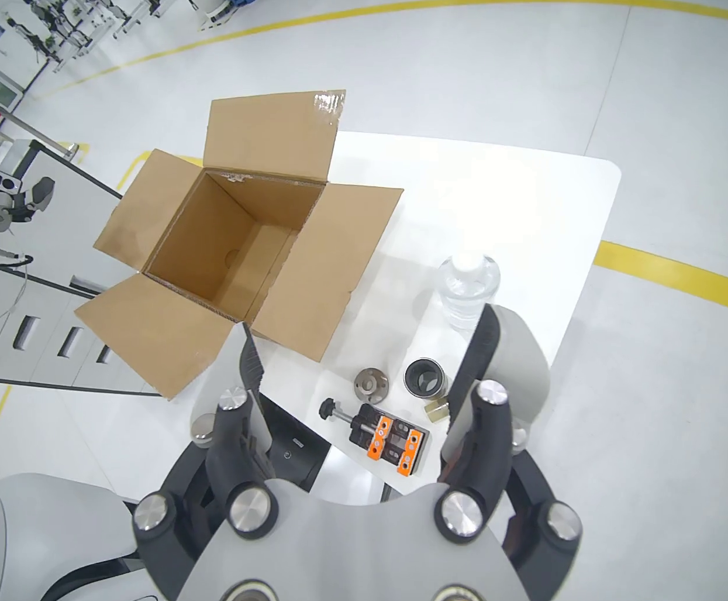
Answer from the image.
Question: How much distance separates the camera from the small brass fitting at (436, 410)?
(A) 195 mm
(B) 384 mm
(C) 539 mm
(D) 273 mm
Answer: (B) 384 mm

Question: is the round metal flange at (371, 384) more distant from the lens than the box at (351, 248)
(A) No
(B) Yes
Answer: (B) Yes

Question: From where the camera stands, is the black cylinder at (424, 380) or the surface at (85, 363) closer?
(A) the surface at (85, 363)
(B) the black cylinder at (424, 380)
Answer: (B) the black cylinder at (424, 380)

Question: I want to know how far the small vise at (387, 438) is from the camera.
(A) 391 mm
(B) 192 mm
(C) 1621 mm
(D) 796 mm
Answer: (A) 391 mm

Question: Estimate the camera's range to the surface at (165, 178).
(A) 294 mm
(B) 537 mm
Answer: (B) 537 mm

